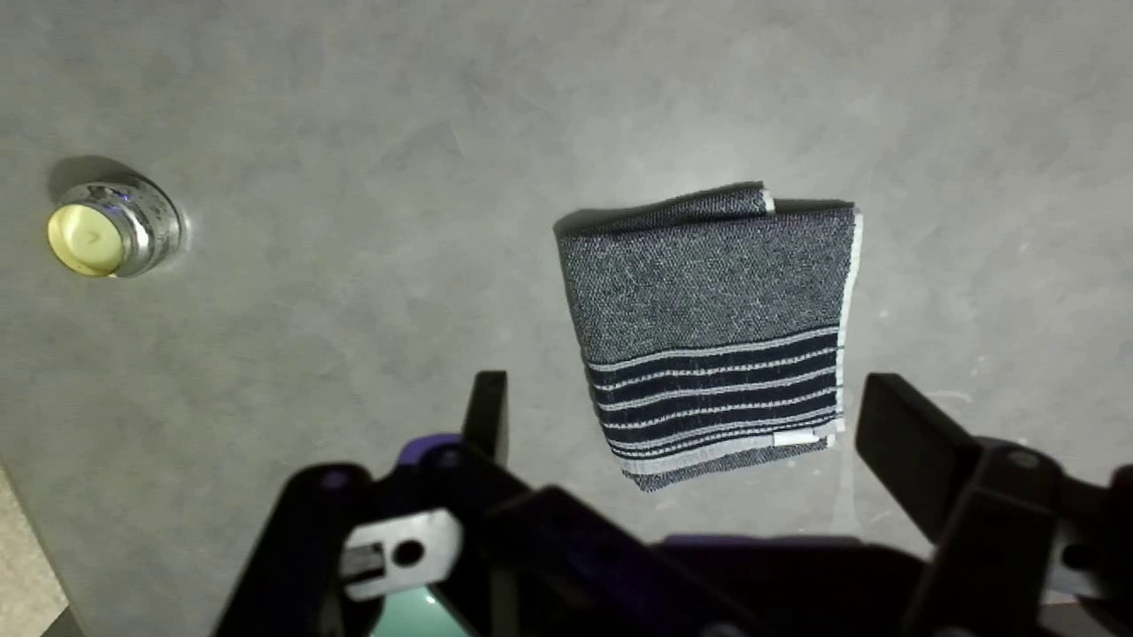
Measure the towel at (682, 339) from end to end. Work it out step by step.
True size: about 23.5 cm
Edge pixels: (585, 364), (849, 299)
Size in the image = sqrt((849 - 585)^2 + (364 - 299)^2) = 272 px
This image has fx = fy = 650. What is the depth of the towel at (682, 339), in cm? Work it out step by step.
Depth = focal length * true size / size in the image = 650 * 23.5 / 272 = 56.2 cm
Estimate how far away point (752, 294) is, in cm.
54.5
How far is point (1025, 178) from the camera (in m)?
0.537
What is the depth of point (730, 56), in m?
0.499
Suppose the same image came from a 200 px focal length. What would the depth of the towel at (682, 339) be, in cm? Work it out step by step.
Depth = focal length * true size / size in the image = 200 * 23.5 / 272 = 17.3 cm
